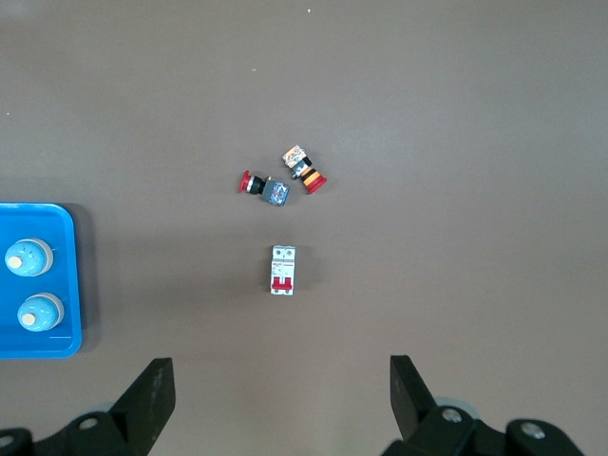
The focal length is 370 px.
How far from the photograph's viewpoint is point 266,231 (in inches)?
24.81

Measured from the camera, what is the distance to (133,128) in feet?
1.97

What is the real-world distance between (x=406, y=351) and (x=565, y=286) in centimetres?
31.2

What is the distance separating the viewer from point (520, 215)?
0.64 metres

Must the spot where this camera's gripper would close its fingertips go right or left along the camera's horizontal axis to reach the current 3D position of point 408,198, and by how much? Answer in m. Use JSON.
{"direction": "right", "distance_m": 0.185}

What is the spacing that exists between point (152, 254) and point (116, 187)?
0.13 meters

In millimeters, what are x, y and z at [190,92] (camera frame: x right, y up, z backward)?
(-188, 223, -596)

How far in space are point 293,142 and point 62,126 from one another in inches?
14.94

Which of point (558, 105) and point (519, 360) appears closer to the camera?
point (558, 105)

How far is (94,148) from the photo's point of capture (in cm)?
60.3

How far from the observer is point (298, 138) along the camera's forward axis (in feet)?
2.00

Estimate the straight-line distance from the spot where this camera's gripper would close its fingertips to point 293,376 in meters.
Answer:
0.55

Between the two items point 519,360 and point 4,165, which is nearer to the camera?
point 4,165

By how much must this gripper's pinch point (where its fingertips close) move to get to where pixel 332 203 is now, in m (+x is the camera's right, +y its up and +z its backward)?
(0.055, 0.103, -0.463)

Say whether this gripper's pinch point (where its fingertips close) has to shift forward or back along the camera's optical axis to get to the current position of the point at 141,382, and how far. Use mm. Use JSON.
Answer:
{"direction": "back", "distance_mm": 37}

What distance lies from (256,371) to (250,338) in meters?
0.07

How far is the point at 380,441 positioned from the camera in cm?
69.0

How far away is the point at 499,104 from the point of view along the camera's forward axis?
613 mm

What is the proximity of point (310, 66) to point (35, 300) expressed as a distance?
597 millimetres

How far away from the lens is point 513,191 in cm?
63.3

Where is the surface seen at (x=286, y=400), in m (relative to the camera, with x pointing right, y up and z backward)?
(-0.036, -0.315, -0.673)

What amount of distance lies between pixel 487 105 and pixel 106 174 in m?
0.65

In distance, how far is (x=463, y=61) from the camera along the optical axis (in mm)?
601

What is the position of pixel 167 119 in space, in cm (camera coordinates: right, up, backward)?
(-22.7, 18.1, -60.0)

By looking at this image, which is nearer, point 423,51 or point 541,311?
point 423,51
